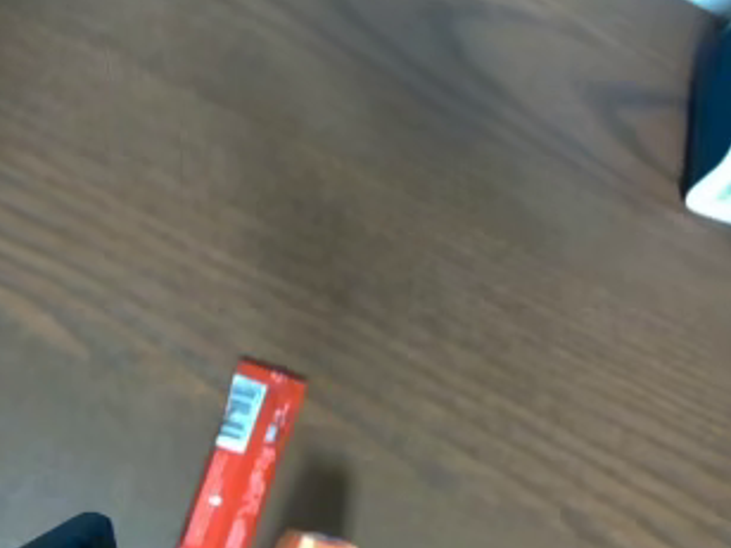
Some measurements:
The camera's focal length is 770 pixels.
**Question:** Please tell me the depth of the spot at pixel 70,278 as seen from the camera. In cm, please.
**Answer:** 36cm

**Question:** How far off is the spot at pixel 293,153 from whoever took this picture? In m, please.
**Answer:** 0.40m

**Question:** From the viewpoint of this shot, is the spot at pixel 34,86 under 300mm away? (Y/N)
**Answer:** N

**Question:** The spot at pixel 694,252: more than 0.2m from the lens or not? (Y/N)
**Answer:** Y

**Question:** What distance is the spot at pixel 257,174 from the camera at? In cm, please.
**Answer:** 39cm

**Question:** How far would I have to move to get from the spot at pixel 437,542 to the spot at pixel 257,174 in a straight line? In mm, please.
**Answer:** 202mm

